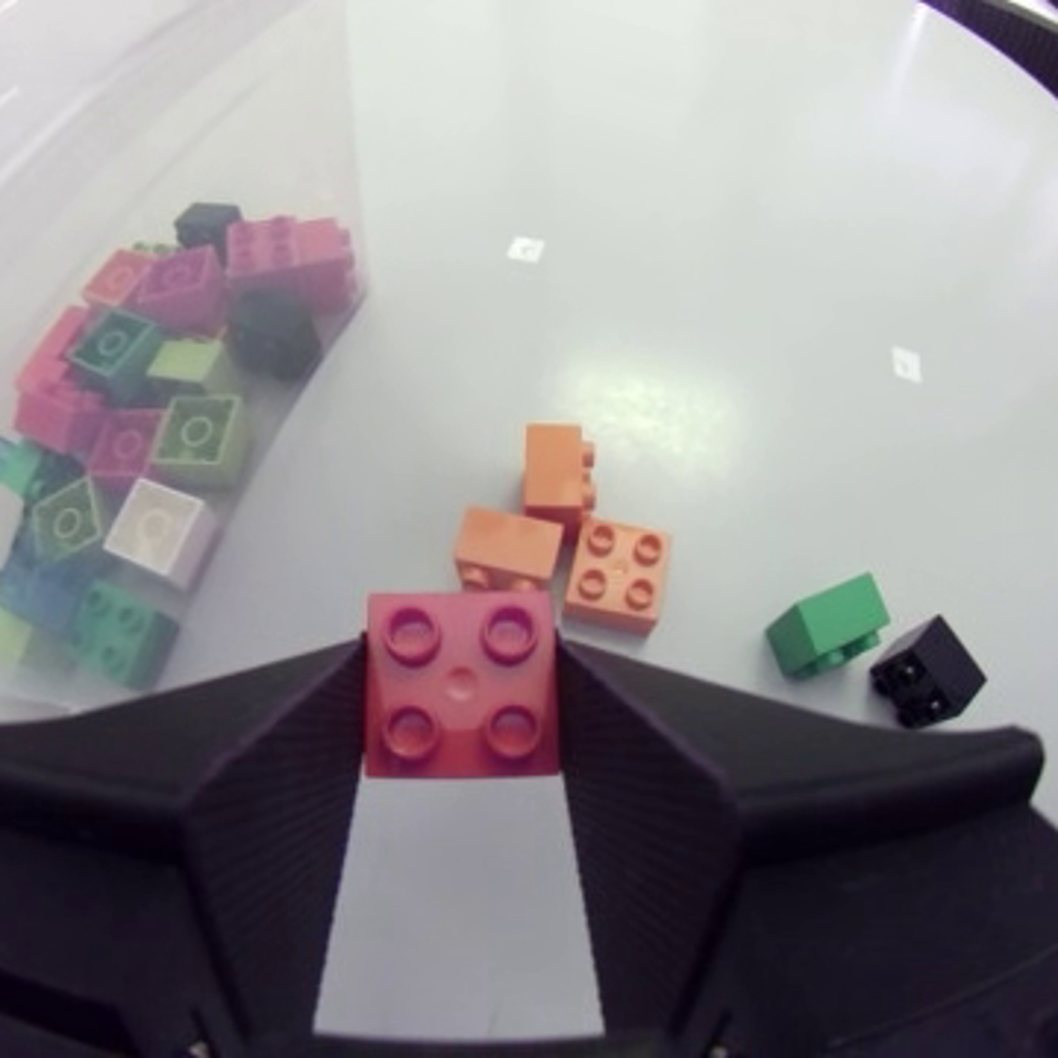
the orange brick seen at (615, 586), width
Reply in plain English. It measures about 3.1 cm.
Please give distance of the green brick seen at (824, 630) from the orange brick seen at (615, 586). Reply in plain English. 7.0 cm or so.
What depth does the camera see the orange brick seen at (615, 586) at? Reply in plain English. Maybe 21.0 cm.
